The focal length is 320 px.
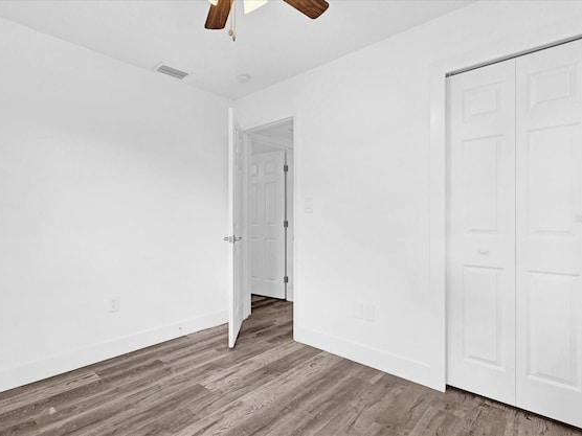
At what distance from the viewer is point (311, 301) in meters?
2.98

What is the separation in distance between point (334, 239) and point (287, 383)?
118cm

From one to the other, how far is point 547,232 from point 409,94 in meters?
1.24

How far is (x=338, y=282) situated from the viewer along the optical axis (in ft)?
9.13

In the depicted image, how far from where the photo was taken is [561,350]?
1859 mm

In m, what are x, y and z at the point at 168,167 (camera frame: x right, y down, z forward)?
(-1.20, -0.49, 3.12)

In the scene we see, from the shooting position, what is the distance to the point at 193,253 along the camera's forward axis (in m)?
3.34

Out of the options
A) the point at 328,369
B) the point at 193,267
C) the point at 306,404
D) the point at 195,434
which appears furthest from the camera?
the point at 193,267

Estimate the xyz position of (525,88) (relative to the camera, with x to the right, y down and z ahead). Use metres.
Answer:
(1.38, -0.76, 1.96)

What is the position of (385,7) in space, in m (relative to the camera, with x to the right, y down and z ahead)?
(0.61, -1.37, 2.13)

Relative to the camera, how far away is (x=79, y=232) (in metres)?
2.52

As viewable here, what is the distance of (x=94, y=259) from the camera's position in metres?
2.60

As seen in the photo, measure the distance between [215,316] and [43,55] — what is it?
2731 millimetres

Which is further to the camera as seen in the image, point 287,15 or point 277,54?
point 277,54

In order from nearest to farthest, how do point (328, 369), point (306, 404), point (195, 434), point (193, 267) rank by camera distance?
point (195, 434), point (306, 404), point (328, 369), point (193, 267)

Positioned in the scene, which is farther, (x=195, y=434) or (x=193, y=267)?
(x=193, y=267)

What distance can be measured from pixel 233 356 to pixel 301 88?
2.48 metres

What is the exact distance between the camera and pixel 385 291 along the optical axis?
8.16 ft

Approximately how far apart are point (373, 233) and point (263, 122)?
1.68 meters

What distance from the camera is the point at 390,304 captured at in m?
2.46

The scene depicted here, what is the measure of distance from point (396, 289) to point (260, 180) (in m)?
2.99

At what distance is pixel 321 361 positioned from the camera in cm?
265

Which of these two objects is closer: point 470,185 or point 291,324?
point 470,185
